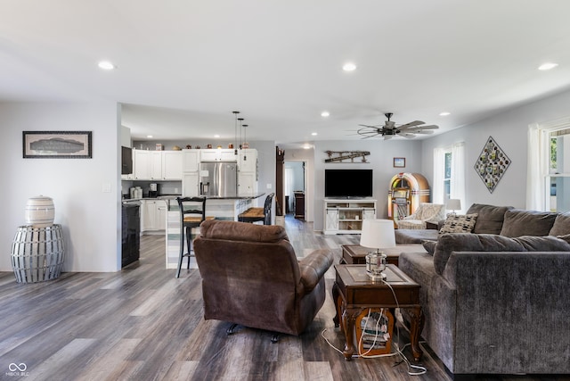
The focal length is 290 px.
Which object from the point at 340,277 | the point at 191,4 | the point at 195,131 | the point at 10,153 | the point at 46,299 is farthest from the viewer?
the point at 195,131

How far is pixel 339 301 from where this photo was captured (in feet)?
7.99

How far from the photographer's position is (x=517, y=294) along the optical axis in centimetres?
181

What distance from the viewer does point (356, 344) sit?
7.52 feet

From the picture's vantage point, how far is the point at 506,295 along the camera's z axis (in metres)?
1.82

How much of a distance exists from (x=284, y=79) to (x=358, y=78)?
0.82 metres

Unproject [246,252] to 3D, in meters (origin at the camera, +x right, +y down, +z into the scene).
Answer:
(-0.29, 0.47, 2.21)

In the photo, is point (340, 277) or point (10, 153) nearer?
point (340, 277)

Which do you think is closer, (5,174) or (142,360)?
(142,360)

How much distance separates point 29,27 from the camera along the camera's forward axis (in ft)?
7.17

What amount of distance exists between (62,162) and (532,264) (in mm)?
5260

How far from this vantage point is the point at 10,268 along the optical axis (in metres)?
4.21

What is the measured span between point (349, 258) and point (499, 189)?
3.26 metres

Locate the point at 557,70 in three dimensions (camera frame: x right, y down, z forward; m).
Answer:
(2.77, -1.22, 2.99)

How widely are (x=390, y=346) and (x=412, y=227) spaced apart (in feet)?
13.2

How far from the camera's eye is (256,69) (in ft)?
9.78

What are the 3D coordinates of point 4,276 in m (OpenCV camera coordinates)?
(-3.82, 1.16, 4.01)

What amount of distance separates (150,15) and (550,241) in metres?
3.06

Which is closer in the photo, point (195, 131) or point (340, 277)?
point (340, 277)

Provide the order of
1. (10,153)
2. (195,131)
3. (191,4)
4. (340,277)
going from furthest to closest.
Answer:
(195,131), (10,153), (340,277), (191,4)

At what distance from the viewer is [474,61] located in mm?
2793

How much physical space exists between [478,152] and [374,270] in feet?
14.8

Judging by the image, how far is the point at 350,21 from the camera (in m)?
2.11
